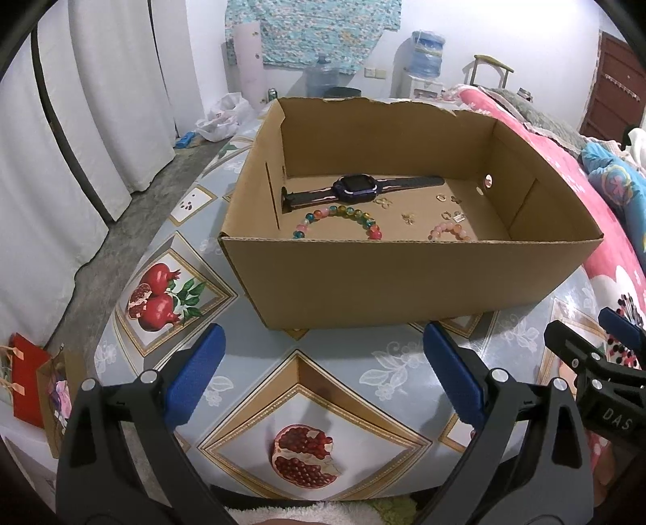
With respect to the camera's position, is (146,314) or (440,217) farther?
(440,217)

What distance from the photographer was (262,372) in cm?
17.7

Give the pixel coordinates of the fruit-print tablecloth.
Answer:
[343,368]

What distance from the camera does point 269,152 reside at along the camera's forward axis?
20.9 cm

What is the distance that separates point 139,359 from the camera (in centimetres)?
17.4

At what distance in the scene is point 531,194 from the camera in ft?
0.656

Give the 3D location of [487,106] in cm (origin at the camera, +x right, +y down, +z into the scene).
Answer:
(49.6, -46.2, 53.0)

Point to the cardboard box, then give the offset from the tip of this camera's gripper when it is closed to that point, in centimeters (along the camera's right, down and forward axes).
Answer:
(403, 278), offset (4.4, -2.3, 0.2)

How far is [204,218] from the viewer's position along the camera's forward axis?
282 millimetres

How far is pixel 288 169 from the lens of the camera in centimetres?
31.5

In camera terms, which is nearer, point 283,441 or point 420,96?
point 283,441

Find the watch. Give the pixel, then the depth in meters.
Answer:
(357, 187), 0.287 meters

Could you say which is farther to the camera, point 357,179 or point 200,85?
point 200,85

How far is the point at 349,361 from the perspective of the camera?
0.600ft

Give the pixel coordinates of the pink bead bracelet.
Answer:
(452, 228)

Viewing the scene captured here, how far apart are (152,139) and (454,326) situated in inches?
64.29

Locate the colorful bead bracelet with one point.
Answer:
(339, 220)

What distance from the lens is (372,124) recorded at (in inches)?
10.52

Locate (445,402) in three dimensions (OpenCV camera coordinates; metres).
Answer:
(0.096, 0.116, 0.156)

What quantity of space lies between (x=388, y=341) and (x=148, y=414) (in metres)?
0.181

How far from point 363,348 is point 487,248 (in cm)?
12.4

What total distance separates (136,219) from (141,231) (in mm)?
130
